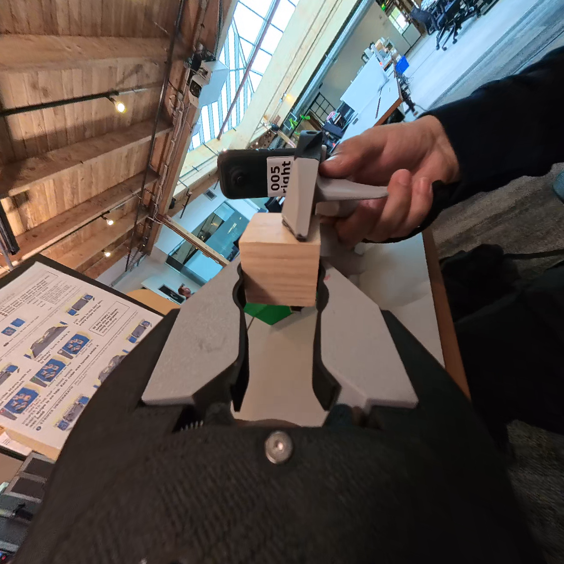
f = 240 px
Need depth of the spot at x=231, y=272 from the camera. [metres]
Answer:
It's about 0.116m away.
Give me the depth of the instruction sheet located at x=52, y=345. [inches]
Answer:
19.1in from the camera.
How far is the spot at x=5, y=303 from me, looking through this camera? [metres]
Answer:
Close to 0.510m.
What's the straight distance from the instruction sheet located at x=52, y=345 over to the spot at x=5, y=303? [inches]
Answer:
I get 6.0in.
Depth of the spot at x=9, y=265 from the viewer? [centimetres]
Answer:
I'd say 294.7cm.
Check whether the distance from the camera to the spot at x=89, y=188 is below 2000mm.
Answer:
No.
